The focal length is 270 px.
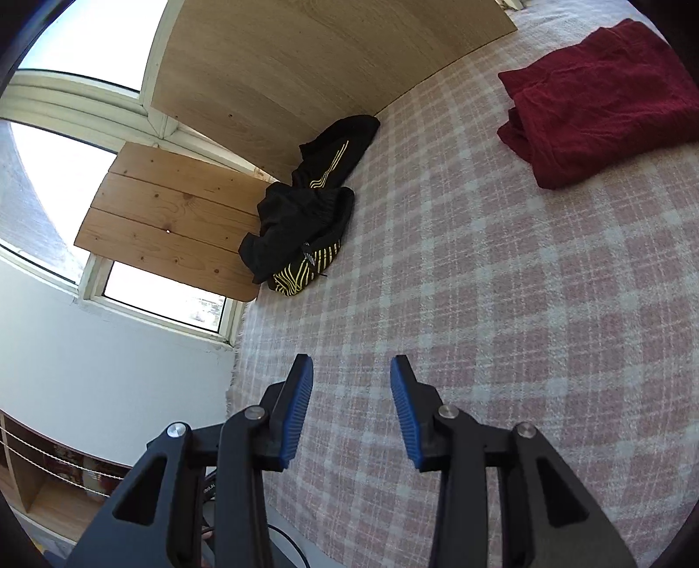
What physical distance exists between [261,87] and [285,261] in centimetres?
31.1

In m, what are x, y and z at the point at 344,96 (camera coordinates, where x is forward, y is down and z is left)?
(0.339, -0.302, 0.013)

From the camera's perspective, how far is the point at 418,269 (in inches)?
8.58

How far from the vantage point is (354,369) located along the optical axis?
0.792 feet

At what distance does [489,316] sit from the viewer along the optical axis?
159 mm

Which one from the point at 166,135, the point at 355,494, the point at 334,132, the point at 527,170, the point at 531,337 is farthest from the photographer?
the point at 166,135

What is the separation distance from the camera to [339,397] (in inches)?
9.62

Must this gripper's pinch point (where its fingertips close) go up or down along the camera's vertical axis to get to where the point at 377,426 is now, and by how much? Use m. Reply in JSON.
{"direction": "down", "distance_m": 0.074}

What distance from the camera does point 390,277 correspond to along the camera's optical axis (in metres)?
0.241

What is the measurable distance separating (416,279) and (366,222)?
0.377ft

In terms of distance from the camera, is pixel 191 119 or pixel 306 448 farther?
pixel 191 119

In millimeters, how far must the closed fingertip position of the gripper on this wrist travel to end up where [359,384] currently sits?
112

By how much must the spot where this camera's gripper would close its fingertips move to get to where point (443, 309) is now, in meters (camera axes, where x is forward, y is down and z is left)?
(0.059, -0.023, -0.065)

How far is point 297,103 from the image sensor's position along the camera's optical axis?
0.366 metres

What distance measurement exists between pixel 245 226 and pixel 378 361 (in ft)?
1.327

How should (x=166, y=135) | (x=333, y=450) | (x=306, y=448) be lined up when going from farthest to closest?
(x=166, y=135)
(x=306, y=448)
(x=333, y=450)

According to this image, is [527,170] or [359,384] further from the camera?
[359,384]

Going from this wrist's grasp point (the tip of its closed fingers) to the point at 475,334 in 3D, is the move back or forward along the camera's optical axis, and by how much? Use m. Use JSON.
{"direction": "forward", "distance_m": 0.033}

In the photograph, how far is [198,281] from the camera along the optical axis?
0.438 m

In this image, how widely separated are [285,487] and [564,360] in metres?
0.327

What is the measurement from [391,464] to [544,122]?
0.275 m

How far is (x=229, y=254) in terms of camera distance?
47.4 cm

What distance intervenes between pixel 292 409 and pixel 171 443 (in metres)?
0.043

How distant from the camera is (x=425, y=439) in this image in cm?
6.9

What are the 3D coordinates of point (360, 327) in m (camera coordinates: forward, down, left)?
(0.254, 0.035, -0.006)

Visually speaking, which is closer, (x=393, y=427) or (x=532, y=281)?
(x=532, y=281)

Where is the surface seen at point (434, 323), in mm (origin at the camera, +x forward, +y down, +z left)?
(190, 25, -60)
